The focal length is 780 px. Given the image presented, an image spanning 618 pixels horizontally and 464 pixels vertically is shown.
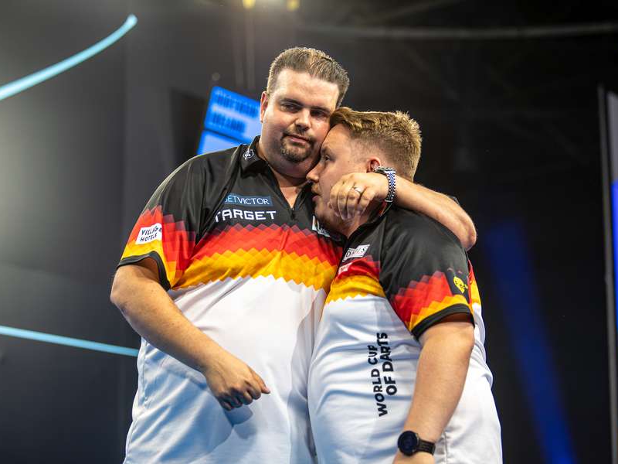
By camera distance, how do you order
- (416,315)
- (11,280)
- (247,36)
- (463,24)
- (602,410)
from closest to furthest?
(416,315) < (11,280) < (247,36) < (602,410) < (463,24)

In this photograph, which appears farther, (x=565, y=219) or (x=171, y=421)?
(x=565, y=219)

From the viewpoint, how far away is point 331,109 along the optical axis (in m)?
2.39

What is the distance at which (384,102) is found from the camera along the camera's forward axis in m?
7.37

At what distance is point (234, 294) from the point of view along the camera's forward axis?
84.5 inches

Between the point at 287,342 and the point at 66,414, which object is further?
the point at 66,414

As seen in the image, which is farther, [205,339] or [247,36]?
[247,36]

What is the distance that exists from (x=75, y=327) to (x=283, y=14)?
2341 mm

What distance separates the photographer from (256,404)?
2.06 meters

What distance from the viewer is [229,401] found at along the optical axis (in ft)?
6.16

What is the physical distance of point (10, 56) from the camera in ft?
10.9

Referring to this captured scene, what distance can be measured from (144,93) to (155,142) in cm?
25

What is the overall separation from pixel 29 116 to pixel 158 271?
1657mm

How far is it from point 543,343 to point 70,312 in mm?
5006

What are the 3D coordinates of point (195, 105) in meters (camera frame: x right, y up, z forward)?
(-0.61, 0.68, 4.18)

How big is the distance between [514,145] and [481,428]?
8.19 m

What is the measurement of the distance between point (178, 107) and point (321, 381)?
8.15 feet

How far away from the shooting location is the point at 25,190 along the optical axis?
3.32 metres

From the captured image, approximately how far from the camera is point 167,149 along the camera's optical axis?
4.00 m

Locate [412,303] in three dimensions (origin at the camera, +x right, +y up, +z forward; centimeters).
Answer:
(24, -17, 182)

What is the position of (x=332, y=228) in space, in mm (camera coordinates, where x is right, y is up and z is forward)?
(68, 10, 2258)

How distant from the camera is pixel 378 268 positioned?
75.5 inches

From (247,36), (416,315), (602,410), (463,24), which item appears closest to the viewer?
(416,315)
